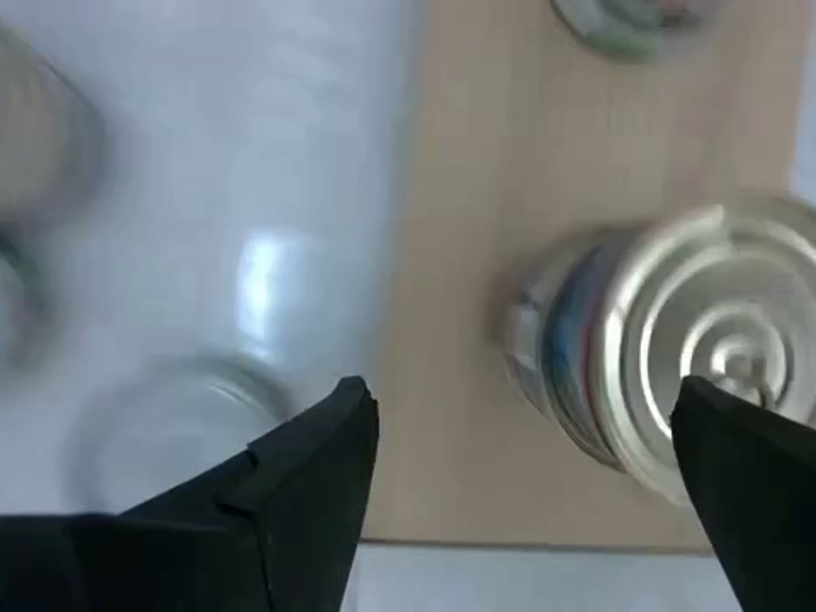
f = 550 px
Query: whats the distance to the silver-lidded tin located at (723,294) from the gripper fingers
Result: 64 mm
